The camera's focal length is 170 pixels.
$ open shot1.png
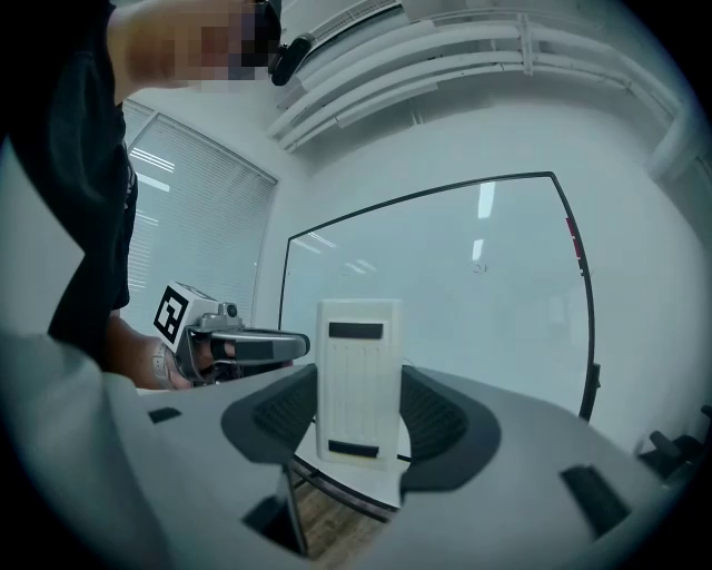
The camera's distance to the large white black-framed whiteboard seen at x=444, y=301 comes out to 447 mm.
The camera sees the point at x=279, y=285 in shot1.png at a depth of 1256 mm.
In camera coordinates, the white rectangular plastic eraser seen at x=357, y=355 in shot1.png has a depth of 97 mm.
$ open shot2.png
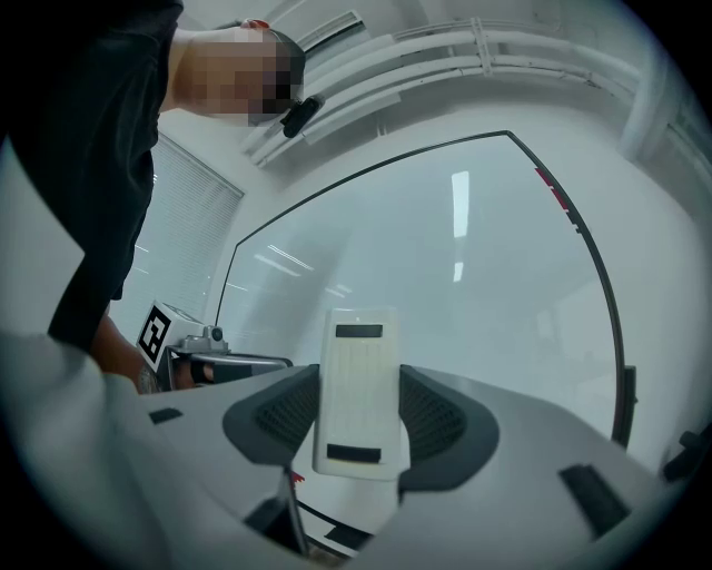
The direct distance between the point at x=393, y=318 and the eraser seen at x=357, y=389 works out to 50 mm.
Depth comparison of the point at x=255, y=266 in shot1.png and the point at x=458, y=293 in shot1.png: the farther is the point at x=255, y=266 in shot1.png.
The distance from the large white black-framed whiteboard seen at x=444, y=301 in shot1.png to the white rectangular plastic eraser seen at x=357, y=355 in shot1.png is 428 mm.
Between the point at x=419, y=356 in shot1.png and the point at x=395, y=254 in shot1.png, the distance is 334 mm.
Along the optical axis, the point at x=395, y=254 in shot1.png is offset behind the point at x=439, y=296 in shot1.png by 98 mm.
